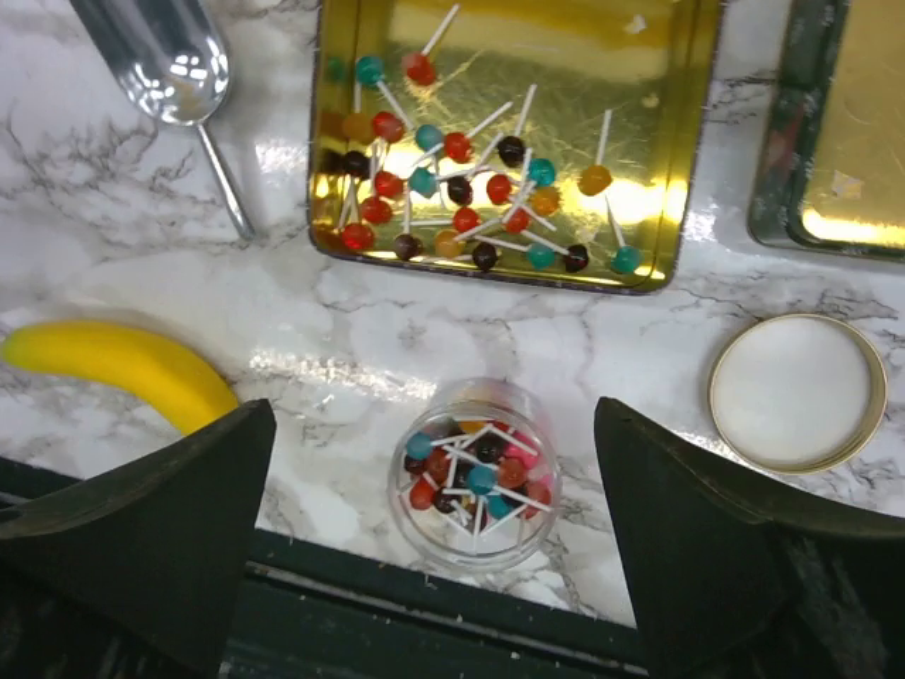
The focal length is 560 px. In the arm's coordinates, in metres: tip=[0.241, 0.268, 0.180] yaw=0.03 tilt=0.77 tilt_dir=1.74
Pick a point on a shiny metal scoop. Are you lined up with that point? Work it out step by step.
Shiny metal scoop: pixel (161, 48)
Where the gripper would land, going straight down: (485, 344)
Offset right in the picture: about -0.158 m
Offset up in the picture: about 0.154 m
Picture right, in the arm's axes = (cos(yaw), sin(yaw)) = (cos(0.03), sin(0.03)) = (1.000, 0.030)
Picture up, in the arm's axes = (-sin(yaw), cos(yaw)) = (-0.030, 1.000)
Move = offset right * picture right + offset up * picture up = -0.158 * (1.000, 0.030) + 0.154 * (-0.030, 1.000) = (-0.163, 0.149) m
Goal = tip + move = (0.241, 0.268) + (-0.163, 0.149) = (0.078, 0.417) m
Distance to move = sqrt((-0.163)^2 + 0.149^2) = 0.221 m
Lined up (within 0.02 m)? 0.221 >= 0.02, so no
